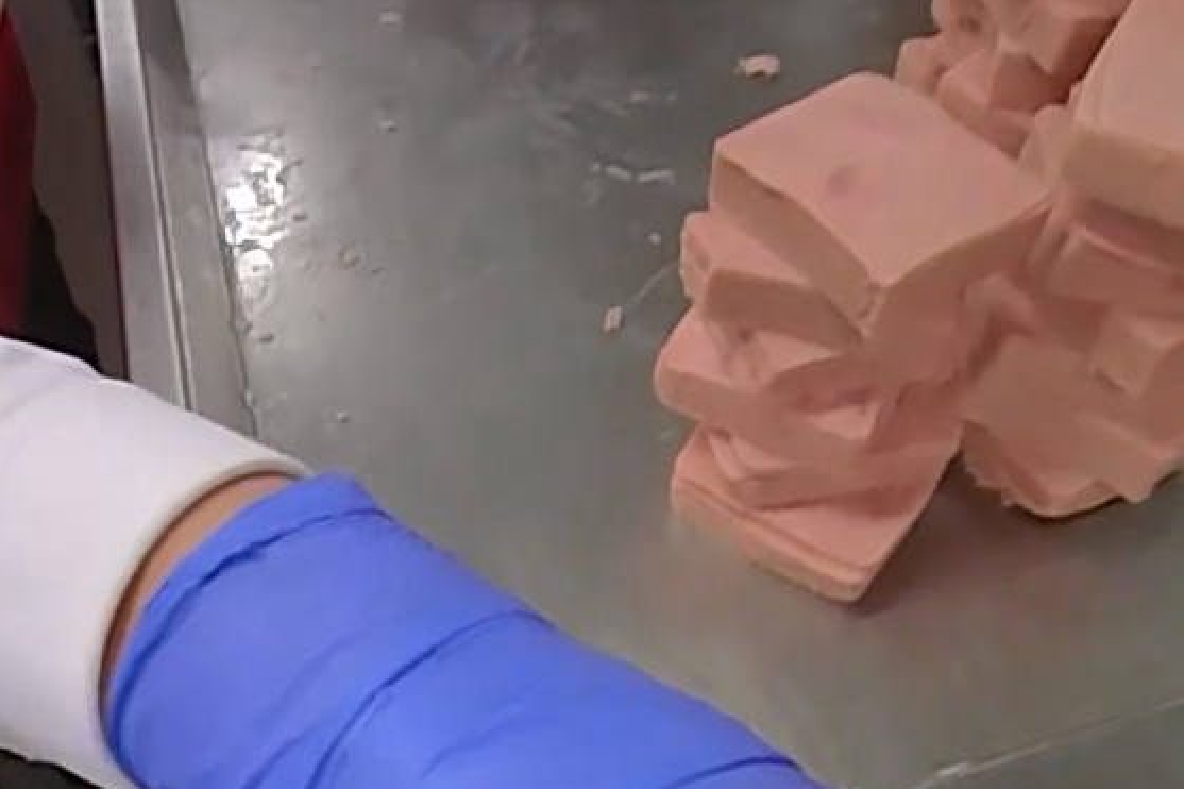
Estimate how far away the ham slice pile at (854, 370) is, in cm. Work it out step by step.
Edge pixels: (927, 96), (751, 556)
Actual size ≈ 19.6 cm
Apparent size = √((927 - 751)² + (556 - 96)²) = 493 px
Focal length ≈ 1240 px
Depth = focal length · actual size / apparent size = 1240 · 19.6 / 493 = 49.3 cm
